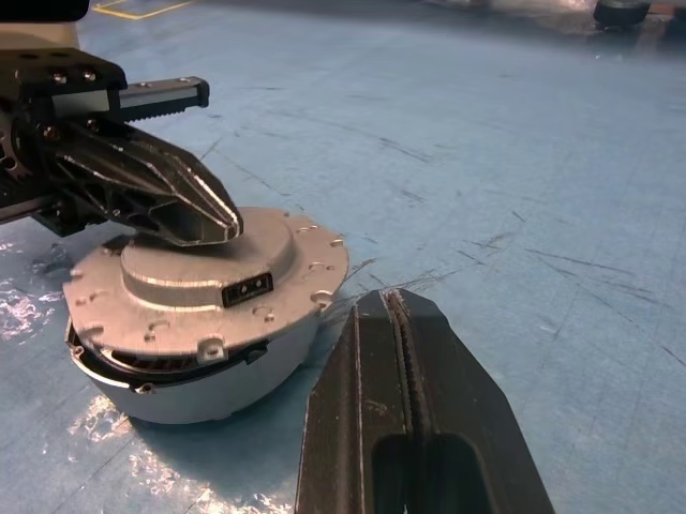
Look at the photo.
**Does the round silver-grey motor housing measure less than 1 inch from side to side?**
no

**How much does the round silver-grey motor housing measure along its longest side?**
3.7 inches

